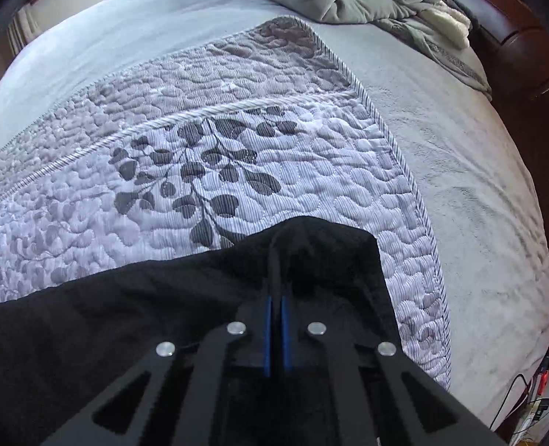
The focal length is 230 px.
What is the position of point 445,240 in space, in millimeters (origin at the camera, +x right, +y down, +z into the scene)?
(176, 17, 184)

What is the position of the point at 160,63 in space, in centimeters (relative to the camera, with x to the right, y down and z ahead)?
(-16.2, -23.0, 23.3)

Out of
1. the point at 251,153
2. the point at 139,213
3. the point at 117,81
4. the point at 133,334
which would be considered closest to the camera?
the point at 133,334

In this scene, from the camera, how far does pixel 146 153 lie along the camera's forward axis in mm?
182

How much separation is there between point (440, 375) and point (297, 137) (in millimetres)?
271

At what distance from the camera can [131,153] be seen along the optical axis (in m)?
0.18

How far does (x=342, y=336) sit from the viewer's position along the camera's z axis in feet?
0.24

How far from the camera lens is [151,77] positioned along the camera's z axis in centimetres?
22.1

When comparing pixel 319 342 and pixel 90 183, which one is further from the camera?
pixel 90 183

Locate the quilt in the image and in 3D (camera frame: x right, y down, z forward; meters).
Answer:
[237, 154], at (-0.033, -0.061, 0.191)

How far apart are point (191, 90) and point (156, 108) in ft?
0.15

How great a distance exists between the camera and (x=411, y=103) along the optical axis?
250mm

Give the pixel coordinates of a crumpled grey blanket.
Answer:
[384,11]

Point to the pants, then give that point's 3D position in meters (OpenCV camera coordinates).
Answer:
(163, 301), at (-0.074, 0.052, 0.131)

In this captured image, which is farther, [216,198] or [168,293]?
[216,198]

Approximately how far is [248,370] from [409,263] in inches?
6.47

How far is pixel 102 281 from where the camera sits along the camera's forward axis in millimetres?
127

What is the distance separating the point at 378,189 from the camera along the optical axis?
19.2cm

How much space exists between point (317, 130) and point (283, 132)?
33mm

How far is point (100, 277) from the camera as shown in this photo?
0.13m
